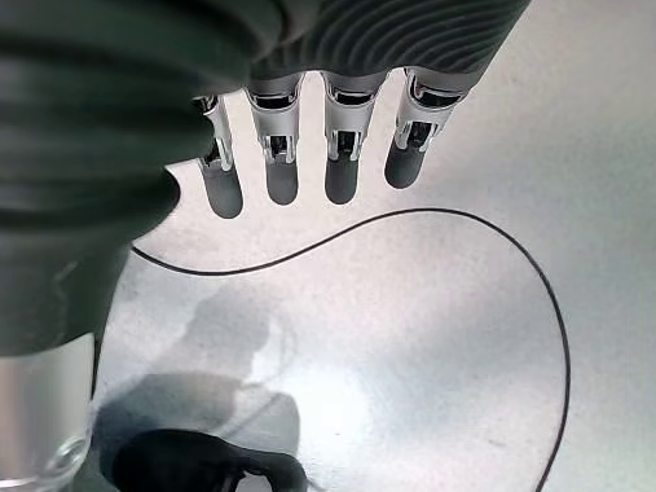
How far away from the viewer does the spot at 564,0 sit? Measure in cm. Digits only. 69.3
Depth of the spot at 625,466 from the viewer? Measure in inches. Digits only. 19.7
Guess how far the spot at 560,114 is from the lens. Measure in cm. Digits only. 62.5
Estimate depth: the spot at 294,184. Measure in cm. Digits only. 18.4
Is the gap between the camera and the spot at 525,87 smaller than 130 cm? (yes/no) Yes
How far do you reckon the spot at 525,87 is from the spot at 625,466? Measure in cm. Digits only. 52.0
